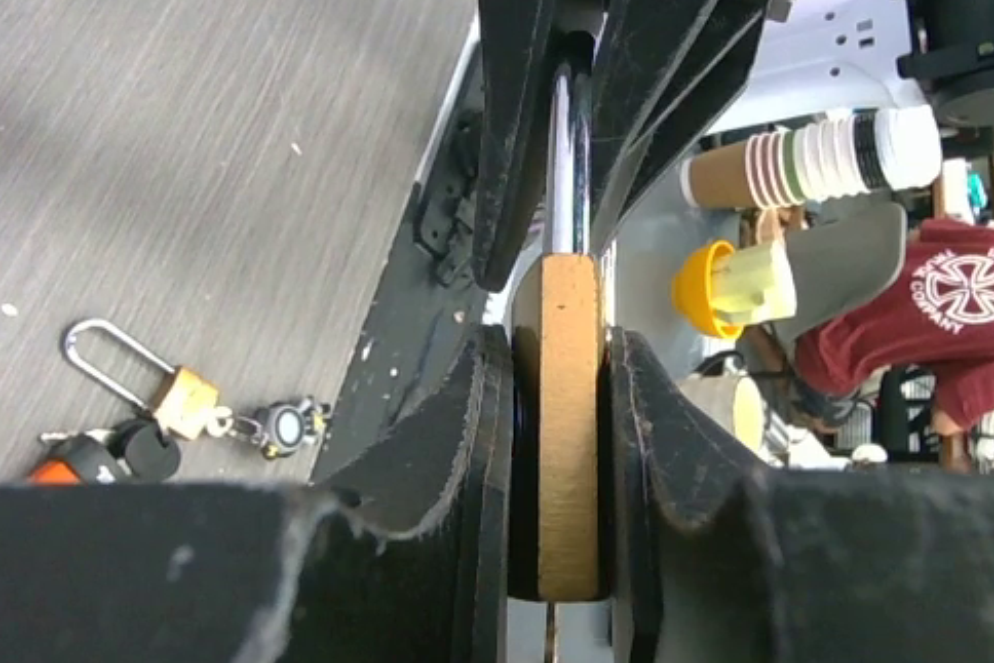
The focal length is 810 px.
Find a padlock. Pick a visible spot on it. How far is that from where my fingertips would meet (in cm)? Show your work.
Where the fingertips would meet: pixel (561, 331), depth ≈ 14.9 cm
Padlock: pixel (187, 401), depth ≈ 40.6 cm
Ahead = object depth - fingertip depth = 40.6 - 14.9 = 25.7 cm
Right of the fingertips ≈ -19.5 cm
Down from the fingertips ≈ 6.8 cm
Distance = √(ahead² + right² + down²) = √(25.7² + (-19.5)² + 6.8²) = 33.0 cm
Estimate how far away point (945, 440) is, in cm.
252.9
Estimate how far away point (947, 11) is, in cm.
43.2
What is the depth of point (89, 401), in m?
0.377
